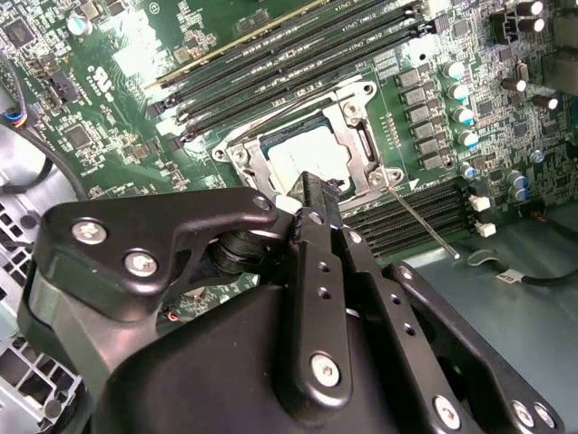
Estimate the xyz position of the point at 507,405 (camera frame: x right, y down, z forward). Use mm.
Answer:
(48, 41, 78)

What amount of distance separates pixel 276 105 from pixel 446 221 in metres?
0.132

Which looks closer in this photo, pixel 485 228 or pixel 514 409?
pixel 514 409

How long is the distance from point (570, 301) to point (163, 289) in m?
0.202

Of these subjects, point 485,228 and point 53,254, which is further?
point 485,228

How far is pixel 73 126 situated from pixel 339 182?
163mm

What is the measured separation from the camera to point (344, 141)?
0.674 ft

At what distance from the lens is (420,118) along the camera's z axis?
199 mm

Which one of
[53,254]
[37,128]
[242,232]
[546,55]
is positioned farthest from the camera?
[37,128]

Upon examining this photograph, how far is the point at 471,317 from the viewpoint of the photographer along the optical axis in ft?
0.650

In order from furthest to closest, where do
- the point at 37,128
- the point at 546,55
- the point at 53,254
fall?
1. the point at 37,128
2. the point at 546,55
3. the point at 53,254

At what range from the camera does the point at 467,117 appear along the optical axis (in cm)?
19.7

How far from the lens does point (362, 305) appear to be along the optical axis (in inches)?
3.82

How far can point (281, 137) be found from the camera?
0.209 m

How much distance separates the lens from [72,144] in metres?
0.217

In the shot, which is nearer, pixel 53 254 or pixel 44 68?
pixel 53 254

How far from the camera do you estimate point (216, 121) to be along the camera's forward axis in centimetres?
20.6

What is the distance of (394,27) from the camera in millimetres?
181

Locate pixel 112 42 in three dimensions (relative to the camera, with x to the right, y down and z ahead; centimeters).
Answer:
(-9.4, -9.4, 18.9)

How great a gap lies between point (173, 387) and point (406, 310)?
6.1cm

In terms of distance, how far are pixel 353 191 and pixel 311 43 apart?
3.46 inches

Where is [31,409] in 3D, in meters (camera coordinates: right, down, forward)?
(-0.157, 0.117, 0.216)

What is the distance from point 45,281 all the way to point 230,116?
15.4cm
